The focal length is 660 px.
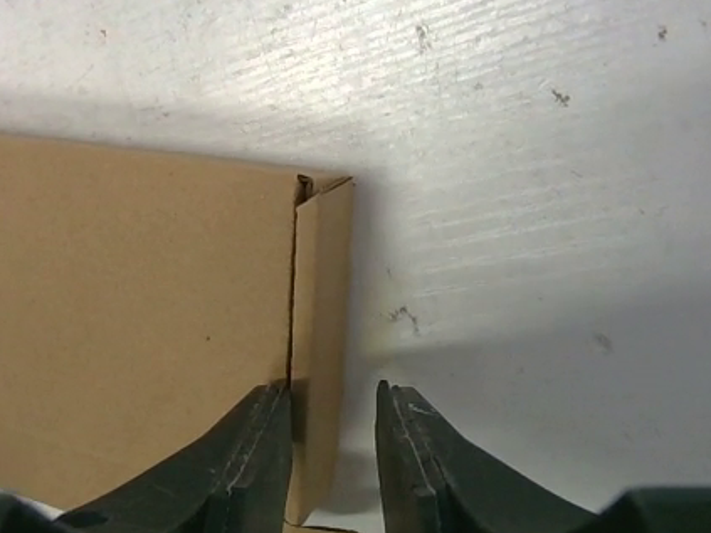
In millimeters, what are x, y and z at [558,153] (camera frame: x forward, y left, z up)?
(140, -42, 23)

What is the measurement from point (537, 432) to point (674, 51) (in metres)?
0.09

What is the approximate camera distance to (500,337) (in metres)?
0.15

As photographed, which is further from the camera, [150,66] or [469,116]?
[150,66]

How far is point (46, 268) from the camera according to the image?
0.16 metres

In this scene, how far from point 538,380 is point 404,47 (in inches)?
3.18

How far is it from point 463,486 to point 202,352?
85mm

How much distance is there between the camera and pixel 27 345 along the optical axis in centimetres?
17.0

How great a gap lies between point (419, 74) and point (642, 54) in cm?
4.4

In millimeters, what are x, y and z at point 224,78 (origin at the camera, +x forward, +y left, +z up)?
(161, 32, 46)

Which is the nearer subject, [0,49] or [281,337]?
[281,337]

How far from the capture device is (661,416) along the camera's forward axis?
0.478ft

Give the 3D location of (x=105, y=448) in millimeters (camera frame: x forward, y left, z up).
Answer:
(169, 65, -47)

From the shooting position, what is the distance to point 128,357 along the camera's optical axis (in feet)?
0.52

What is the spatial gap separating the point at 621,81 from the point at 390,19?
0.05 meters

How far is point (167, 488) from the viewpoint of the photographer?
80 millimetres

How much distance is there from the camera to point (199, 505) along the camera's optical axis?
2.90 inches

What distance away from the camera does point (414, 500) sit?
0.266 ft

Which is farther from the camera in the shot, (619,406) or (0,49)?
(0,49)

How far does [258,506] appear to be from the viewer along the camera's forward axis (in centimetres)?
9.2

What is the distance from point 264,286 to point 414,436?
0.176 feet
